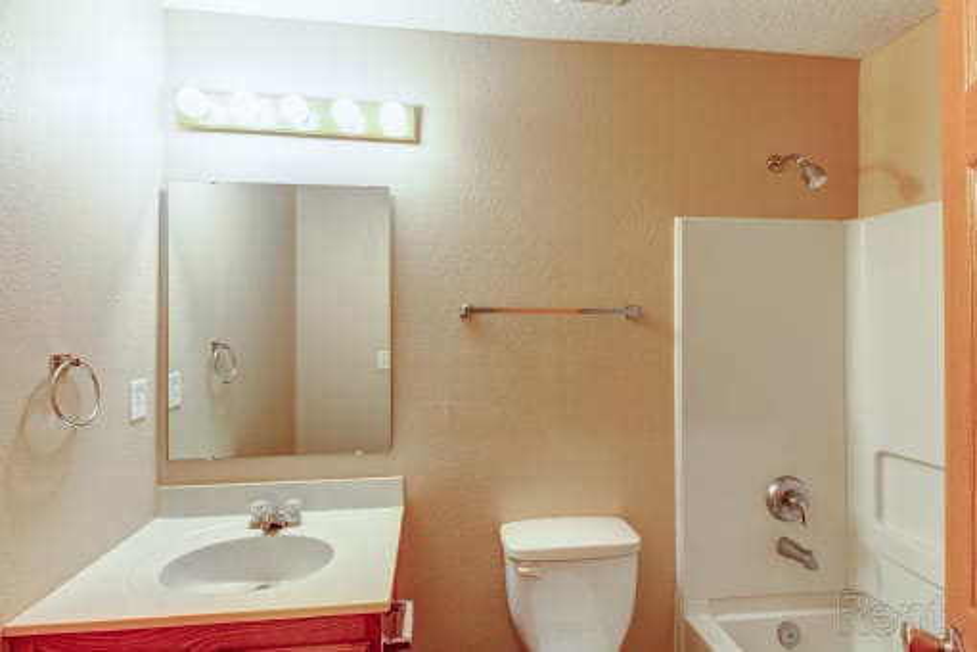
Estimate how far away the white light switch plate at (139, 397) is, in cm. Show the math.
Edge pixels: (138, 377), (138, 422)
Physical size ≈ 12.6 cm
Size in pixels = 422 - 377 = 45 px
Focal length ≈ 530 px
Depth = focal length × physical size / size in pixels = 530 × 12.6 / 45 = 148.4 cm
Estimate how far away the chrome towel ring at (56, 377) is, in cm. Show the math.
Edge pixels: (75, 356), (75, 428)
Physical size ≈ 15.6 cm
Size in pixels = 428 - 356 = 72 px
Depth = focal length × physical size / size in pixels = 530 × 15.6 / 72 = 114.8 cm
